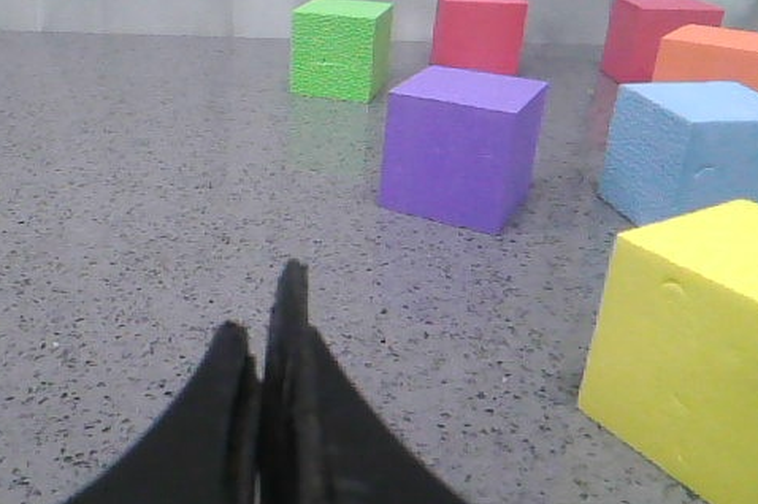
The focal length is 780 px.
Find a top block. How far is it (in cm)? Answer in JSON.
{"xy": [481, 21], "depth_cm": 60.1}
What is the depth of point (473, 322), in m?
0.293
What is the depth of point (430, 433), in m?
0.236
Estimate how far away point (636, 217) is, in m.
0.374
